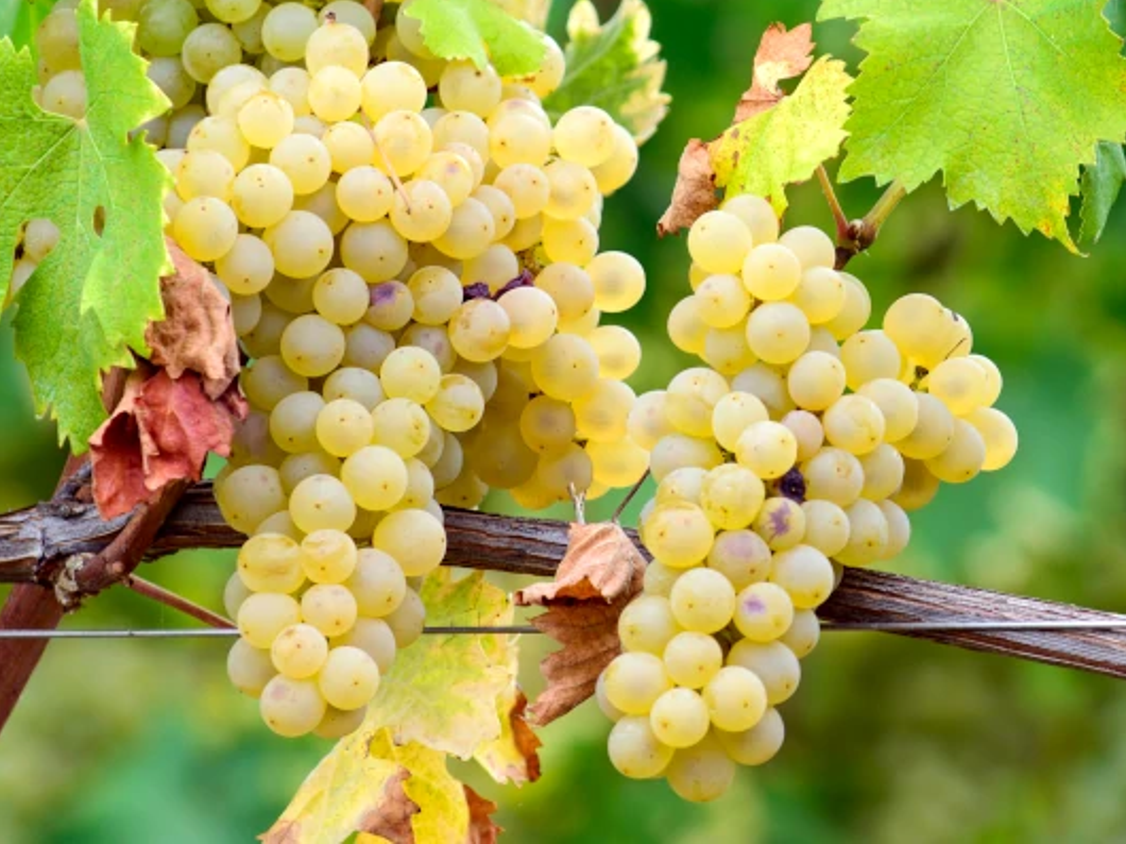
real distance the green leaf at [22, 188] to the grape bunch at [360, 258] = 7.8 cm.
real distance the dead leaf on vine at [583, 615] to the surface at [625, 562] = 1.7 cm.
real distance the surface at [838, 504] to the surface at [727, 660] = 4.3 cm.
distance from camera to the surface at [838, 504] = 69.0 cm.
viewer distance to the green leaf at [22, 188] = 69.3 cm.
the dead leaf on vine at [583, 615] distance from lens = 68.6 cm.
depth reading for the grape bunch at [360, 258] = 69.9 cm.
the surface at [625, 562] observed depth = 68.0 cm.
